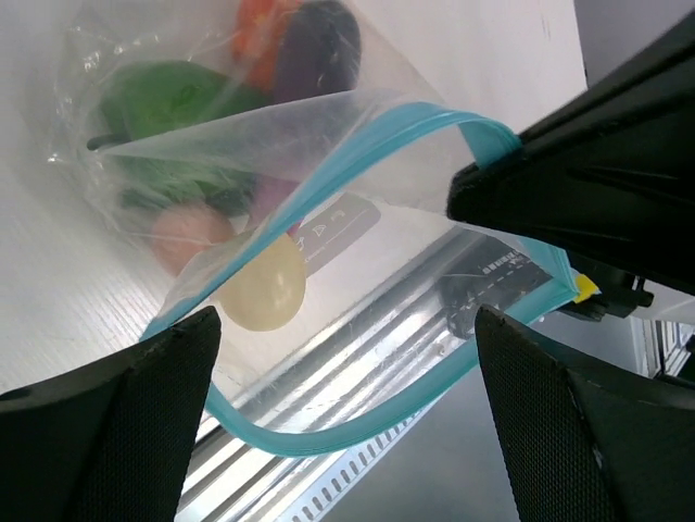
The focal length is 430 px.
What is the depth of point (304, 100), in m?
0.319
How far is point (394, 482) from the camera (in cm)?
43.8
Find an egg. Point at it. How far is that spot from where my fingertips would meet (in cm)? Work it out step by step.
Where the fingertips would meet: pixel (346, 314), depth ≈ 14.9 cm
Egg: pixel (185, 231), depth ≈ 28.8 cm
Ahead = object depth − fingertip depth = 28.8 − 14.9 = 13.9 cm
Right of the fingertips ≈ -11.1 cm
Down from the fingertips ≈ -4.0 cm
Total distance = √(ahead² + right² + down²) = √(13.9² + (-11.1)² + (-4.0)²) = 18.2 cm
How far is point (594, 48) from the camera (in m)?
0.578
